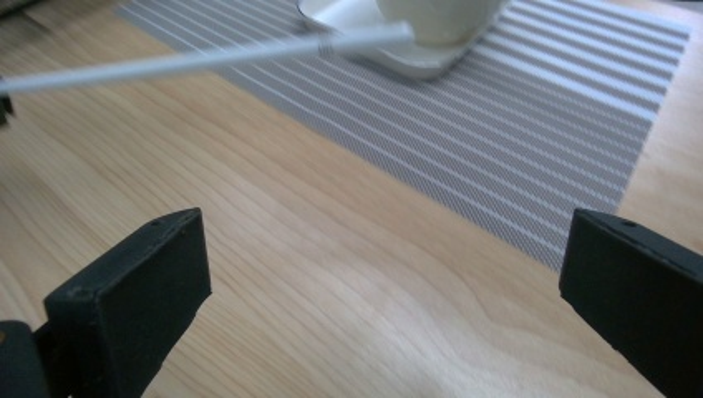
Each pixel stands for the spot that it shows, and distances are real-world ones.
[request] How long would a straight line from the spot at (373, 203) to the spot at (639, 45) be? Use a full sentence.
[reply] The spot at (639, 45) lies at a distance from the spot at (373, 203) of about 28.1 cm.
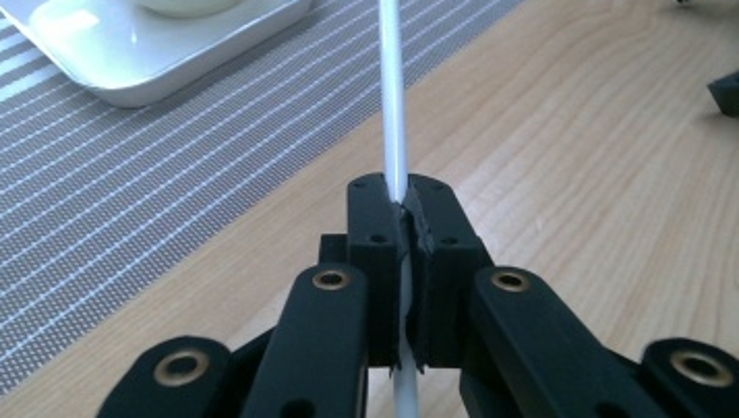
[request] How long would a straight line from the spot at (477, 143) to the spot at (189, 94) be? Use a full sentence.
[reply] The spot at (189, 94) lies at a distance from the spot at (477, 143) of about 14.9 cm.
